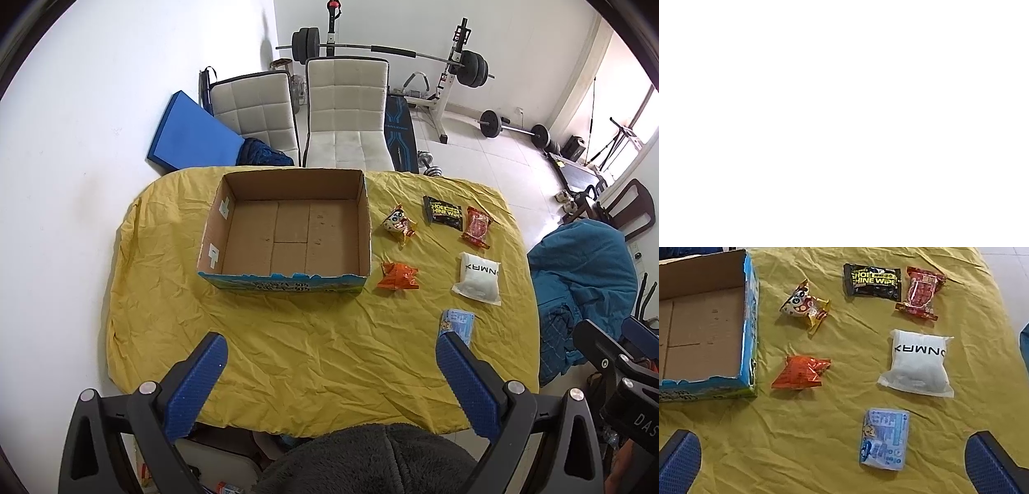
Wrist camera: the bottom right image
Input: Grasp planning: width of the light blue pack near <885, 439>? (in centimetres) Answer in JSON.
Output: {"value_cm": 7.3}
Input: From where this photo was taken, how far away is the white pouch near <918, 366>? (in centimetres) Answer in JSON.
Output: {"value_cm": 50.2}
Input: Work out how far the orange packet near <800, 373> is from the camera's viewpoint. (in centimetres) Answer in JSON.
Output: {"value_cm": 51.3}
